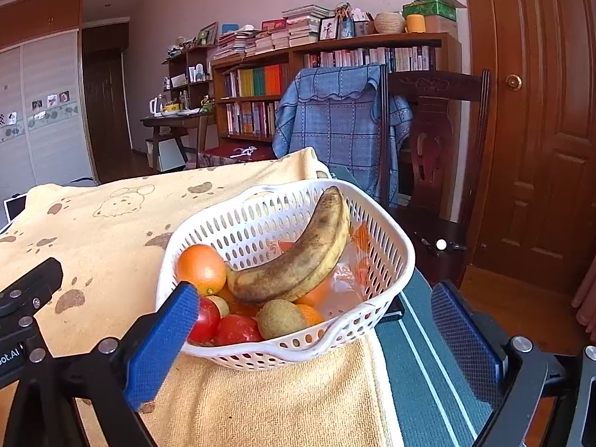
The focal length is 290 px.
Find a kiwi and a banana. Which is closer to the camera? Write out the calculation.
Kiwi: at (280, 318), depth: about 14.6 cm
Banana: at (293, 273), depth: about 17.9 cm
Depths: 14.6 < 17.9
Closer: kiwi
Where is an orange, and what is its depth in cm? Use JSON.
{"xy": [201, 265], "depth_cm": 19.2}
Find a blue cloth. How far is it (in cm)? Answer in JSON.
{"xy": [329, 109], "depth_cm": 119.0}
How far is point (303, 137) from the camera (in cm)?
130.1
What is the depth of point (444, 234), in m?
0.874
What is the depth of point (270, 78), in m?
1.684
